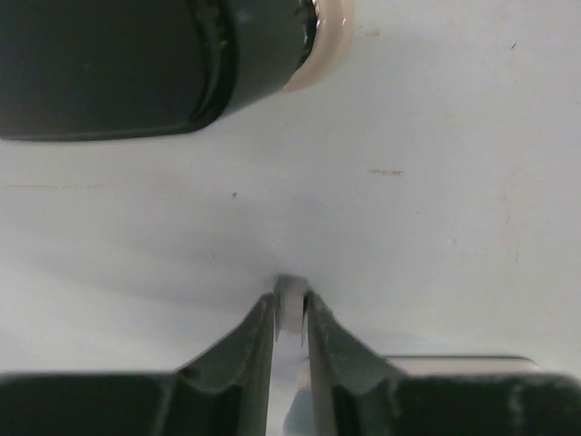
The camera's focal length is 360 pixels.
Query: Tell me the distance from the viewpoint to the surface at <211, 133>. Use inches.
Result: Roughly 4.5 in from the viewpoint.
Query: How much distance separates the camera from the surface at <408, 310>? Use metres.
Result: About 0.142 m from the camera.
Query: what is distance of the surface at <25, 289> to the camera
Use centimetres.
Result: The surface at <25, 289> sits about 22.5 cm away.
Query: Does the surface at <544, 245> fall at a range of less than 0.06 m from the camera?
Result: no
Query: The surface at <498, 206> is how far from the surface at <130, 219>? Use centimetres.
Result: Just about 14.0 cm.
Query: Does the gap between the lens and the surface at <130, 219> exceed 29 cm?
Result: no
